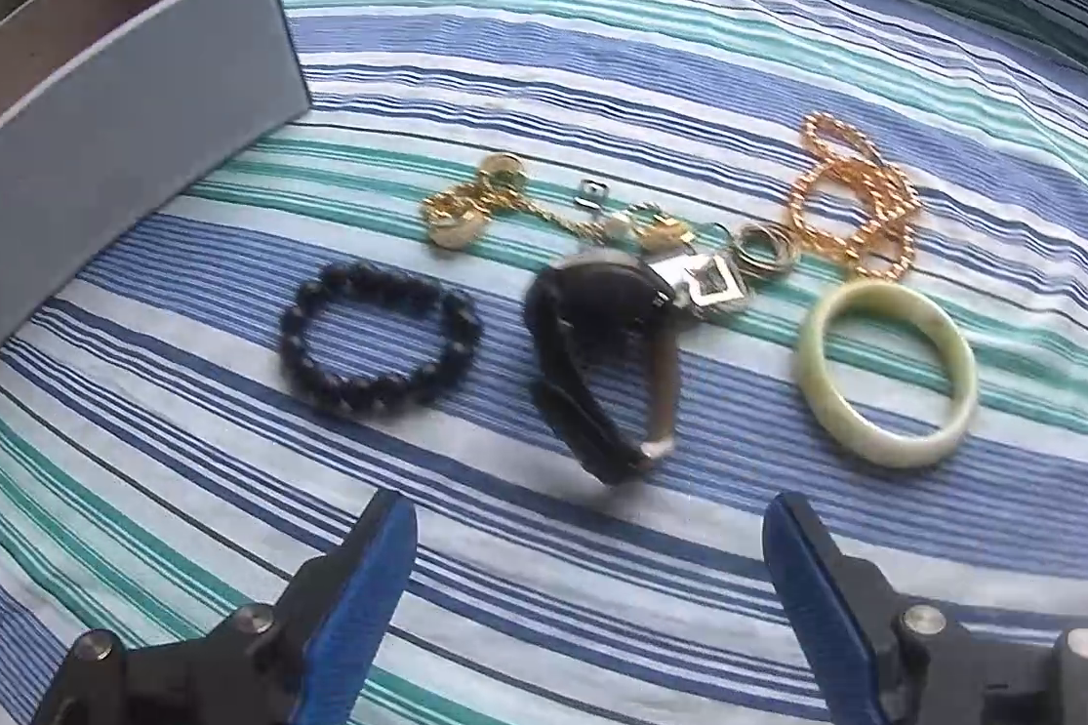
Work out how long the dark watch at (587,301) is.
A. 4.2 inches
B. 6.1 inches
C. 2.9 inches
C.
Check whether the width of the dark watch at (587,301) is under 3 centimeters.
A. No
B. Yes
A.
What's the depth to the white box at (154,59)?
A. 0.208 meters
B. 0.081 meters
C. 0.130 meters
A.
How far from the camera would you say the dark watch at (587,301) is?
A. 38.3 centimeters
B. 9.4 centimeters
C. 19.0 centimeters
C.
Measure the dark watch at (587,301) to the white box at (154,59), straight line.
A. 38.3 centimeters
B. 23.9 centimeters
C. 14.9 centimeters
B.
